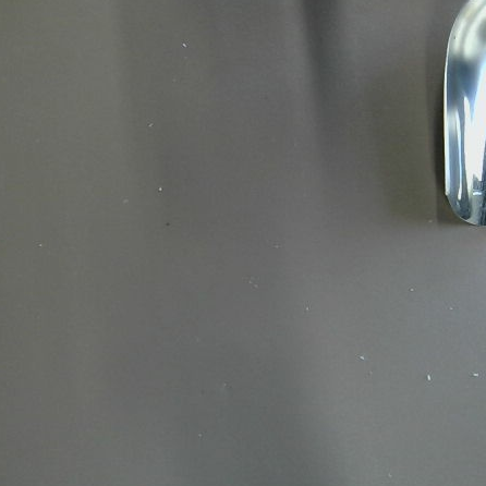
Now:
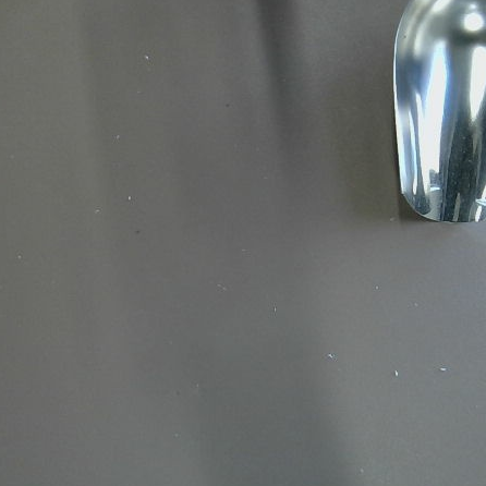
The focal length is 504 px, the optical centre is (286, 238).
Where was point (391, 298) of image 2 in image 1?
[426, 301]
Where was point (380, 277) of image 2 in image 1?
[416, 280]
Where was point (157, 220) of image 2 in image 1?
[188, 213]
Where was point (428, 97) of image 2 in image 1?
[476, 101]
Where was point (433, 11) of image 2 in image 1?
[483, 14]
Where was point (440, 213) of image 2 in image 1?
[480, 217]
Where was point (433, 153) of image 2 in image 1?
[477, 157]
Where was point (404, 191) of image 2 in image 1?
[448, 194]
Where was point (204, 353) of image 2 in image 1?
[232, 351]
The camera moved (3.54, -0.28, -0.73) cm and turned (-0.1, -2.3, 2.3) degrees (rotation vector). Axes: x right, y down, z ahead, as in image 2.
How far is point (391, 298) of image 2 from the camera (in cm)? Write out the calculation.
Same point in image 1: (426, 301)
Lens distortion: small
With the camera's turn undone = (426, 301) rotated by (0.1, 2.3, -2.3) degrees = (450, 295)
Shift in x = 450 − 391 = 59 px
Pixels from centre = 450 − 286 = 164 px
Depth = (focal length × move right − pixels from centre × move ahead) ÷ shift = (504 × 3.54 − 164 × (-0.73)) ÷ 59 = (1784.16 − (-119.72)) ÷ 59 = 1903.88 ÷ 59 = 32.3 cm
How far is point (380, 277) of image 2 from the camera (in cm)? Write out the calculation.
Same point in image 1: (416, 280)
Lens distortion: small
With the camera's turn undone = (416, 280) rotated by (0.1, 2.3, -2.3) degrees = (439, 274)
Shift in x = 439 − 380 = 59 px
Pixels from centre = 439 − 286 = 153 px
Depth = (focal length × move right − pixels from centre × move ahead) ÷ shift = (504 × 3.54 − 153 × (-0.73)) ÷ 59 = (1784.16 − (-111.69)) ÷ 59 = 1895.85 ÷ 59 = 32.1 cm
